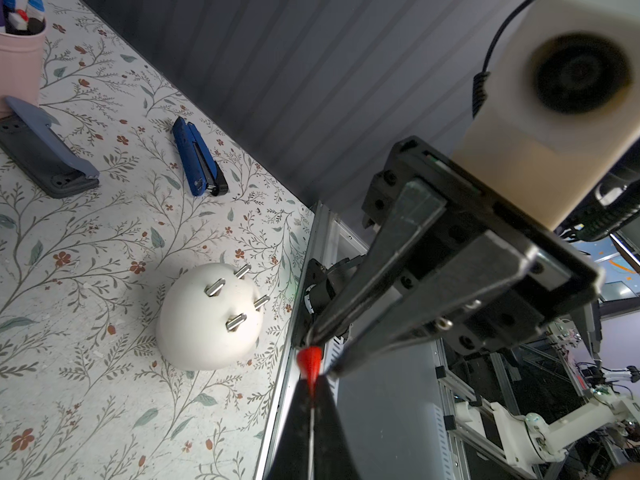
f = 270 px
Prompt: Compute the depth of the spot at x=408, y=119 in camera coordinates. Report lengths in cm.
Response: It's about 60.5 cm away.

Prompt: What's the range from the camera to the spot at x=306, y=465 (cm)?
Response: I'd estimate 6.4 cm.

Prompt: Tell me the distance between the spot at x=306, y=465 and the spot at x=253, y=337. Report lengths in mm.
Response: 266 mm or so.

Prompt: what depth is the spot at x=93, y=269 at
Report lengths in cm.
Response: 30.8 cm.

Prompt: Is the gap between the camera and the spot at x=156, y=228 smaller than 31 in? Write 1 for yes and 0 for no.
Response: 1

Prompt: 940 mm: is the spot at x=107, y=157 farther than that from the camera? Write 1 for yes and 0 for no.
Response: 0

